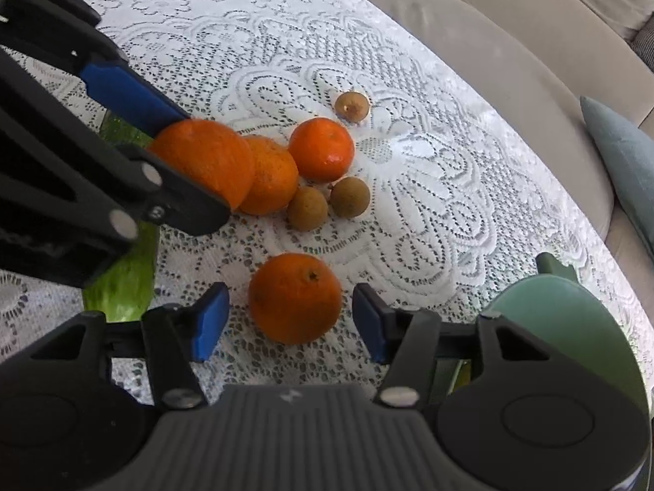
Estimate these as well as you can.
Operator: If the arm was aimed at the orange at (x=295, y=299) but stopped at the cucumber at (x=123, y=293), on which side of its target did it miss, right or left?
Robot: left
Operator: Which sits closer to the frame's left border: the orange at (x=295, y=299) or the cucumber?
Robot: the cucumber
